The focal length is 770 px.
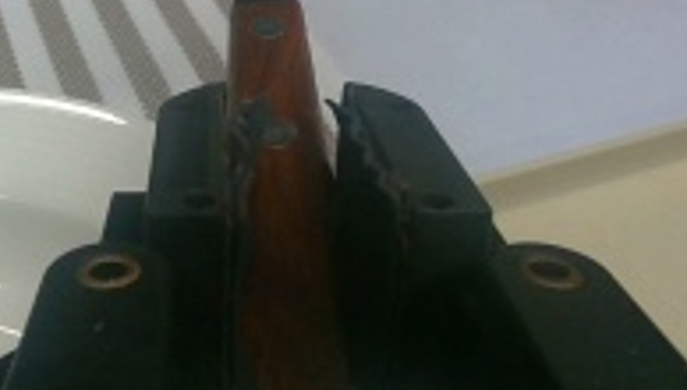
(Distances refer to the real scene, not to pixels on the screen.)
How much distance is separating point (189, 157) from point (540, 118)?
0.213 metres

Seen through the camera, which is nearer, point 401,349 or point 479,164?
point 401,349

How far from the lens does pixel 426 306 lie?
0.082m

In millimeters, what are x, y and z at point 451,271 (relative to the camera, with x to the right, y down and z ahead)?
(10, 7, 81)

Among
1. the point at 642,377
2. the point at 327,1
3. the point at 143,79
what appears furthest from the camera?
the point at 327,1

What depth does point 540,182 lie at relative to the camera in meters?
0.245

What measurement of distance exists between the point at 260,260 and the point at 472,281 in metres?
0.027

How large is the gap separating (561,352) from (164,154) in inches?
1.80

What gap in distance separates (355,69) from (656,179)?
0.339 feet

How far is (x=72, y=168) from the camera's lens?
18.5cm

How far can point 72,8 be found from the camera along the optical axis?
0.882ft

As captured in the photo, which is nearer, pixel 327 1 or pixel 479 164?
pixel 479 164

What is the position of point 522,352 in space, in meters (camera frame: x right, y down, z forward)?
(0.014, 0.013, 0.068)

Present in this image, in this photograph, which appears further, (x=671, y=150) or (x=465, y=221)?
(x=671, y=150)

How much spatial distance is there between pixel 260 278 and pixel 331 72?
7.43 inches

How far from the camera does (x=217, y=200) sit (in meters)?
0.079

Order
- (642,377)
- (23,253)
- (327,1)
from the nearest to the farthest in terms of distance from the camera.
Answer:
(642,377) → (23,253) → (327,1)

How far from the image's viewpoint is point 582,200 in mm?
253

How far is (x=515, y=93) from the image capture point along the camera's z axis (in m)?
0.287

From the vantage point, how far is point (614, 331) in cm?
7.0

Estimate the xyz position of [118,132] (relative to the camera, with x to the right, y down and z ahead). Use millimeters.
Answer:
(-57, -16, 190)

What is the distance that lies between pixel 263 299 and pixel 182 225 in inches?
0.68

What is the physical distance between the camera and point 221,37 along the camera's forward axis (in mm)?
274
